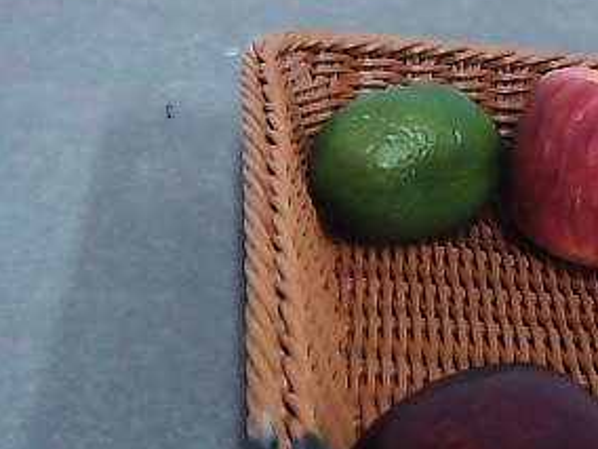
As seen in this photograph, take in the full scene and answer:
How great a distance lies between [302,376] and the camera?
21.6cm

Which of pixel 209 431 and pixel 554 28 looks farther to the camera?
pixel 554 28

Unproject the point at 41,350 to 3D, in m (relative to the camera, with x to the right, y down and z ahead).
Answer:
(-0.084, 0.041, 0.310)

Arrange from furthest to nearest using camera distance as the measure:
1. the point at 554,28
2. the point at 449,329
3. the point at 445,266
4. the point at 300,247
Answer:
the point at 554,28 → the point at 445,266 → the point at 449,329 → the point at 300,247

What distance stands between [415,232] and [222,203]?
0.297 ft

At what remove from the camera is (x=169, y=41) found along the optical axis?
0.540 meters

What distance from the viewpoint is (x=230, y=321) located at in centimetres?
33.5

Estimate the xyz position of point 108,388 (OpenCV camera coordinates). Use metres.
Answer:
(-0.060, 0.052, 0.299)

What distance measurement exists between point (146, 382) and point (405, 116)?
12.9cm

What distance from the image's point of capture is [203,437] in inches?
11.26

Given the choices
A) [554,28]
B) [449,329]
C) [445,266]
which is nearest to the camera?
[449,329]

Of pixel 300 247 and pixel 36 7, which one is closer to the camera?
pixel 300 247

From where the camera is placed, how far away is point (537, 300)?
34.7cm

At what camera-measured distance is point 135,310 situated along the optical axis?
333mm

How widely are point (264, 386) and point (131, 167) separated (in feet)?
0.727

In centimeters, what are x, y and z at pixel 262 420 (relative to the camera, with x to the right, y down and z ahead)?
(-0.8, 4.2, 20.5)

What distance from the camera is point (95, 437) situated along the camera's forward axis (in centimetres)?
28.1

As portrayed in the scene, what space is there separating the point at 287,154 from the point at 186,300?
69 millimetres

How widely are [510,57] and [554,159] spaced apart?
0.079m

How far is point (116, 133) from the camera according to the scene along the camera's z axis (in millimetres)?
441

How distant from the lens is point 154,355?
1.032ft

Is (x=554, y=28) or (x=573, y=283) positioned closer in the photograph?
(x=573, y=283)

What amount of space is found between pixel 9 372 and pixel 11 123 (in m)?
0.170
